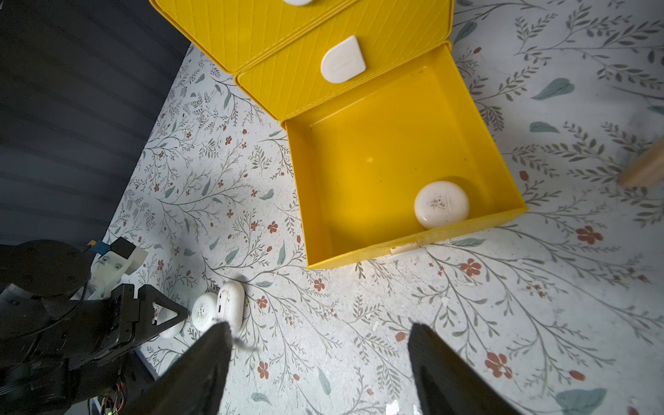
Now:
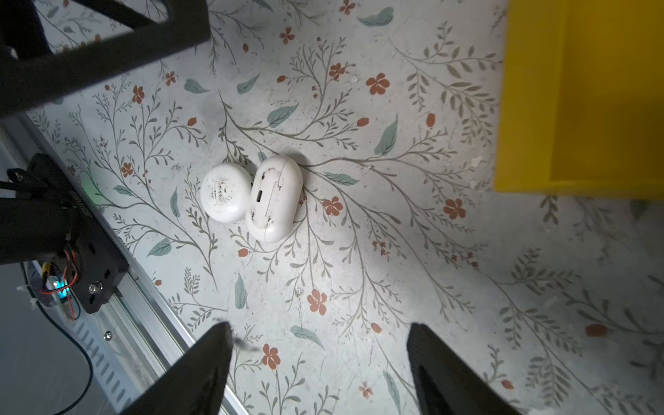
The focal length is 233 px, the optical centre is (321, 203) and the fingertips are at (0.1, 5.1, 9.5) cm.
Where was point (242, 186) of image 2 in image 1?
[212, 305]
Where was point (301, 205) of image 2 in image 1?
[246, 306]
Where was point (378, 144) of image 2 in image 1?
[278, 258]
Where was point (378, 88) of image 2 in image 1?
[273, 229]
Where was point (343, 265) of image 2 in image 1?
[273, 339]
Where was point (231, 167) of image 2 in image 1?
[206, 295]
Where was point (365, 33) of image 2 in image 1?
[263, 203]
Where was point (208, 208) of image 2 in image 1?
[196, 325]
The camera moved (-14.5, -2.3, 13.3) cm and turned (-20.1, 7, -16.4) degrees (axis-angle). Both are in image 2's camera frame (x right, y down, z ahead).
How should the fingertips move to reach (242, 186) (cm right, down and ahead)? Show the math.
In image 1: (212, 305)
Lens distortion: small
With the camera's turn undone = (212, 305) rotated by (20.1, -7, 16.4) degrees = (170, 184)
Disparity in x = 170 - 242 = -72 px
Pixels from centre = 170 - 321 = -151 px
Depth = (focal length · move right - pixels from centre · move ahead) / disparity = (233 · (-14.5) - (-151) · 13.3) / (-72) = (-3378.5 - (-2008.3)) / (-72) = -1370.2 / (-72) = 19.0 cm
Right of the camera = (x - centre x) · depth / focal length = (242 - 321) · 19.0 / 233 = -6.4 cm
Down from the camera = (y - centre y) · depth / focal length = (186 - 203) · 19.0 / 233 = -1.4 cm
Offset = (right, down, depth) - fingertips = (-6.4, -1.4, 19.0) - (0.1, 5.1, 9.5) = (-6.5, -6.5, 9.5) cm
Is that point where the fingertips would close? no
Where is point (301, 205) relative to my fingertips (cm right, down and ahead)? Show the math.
In image 1: (246, 306)
Lens distortion: small
With the camera's turn undone = (246, 306) rotated by (20.1, -7, 16.4) degrees = (205, 194)
Disparity in x = 205 - 301 = -96 px
Pixels from centre = 205 - 321 = -116 px
Depth = (focal length · move right - pixels from centre · move ahead) / disparity = (233 · (-14.5) - (-116) · 13.3) / (-96) = (-3378.5 - (-1542.8)) / (-96) = -1835.7 / (-96) = 19.1 cm
Right of the camera = (x - centre x) · depth / focal length = (301 - 321) · 19.1 / 233 = -1.6 cm
Down from the camera = (y - centre y) · depth / focal length = (205 - 203) · 19.1 / 233 = 0.2 cm
Offset = (right, down, depth) - fingertips = (-1.6, 0.2, 19.1) - (0.1, 5.1, 9.5) = (-1.7, -4.9, 9.6) cm
Is that point where the fingertips would close? no
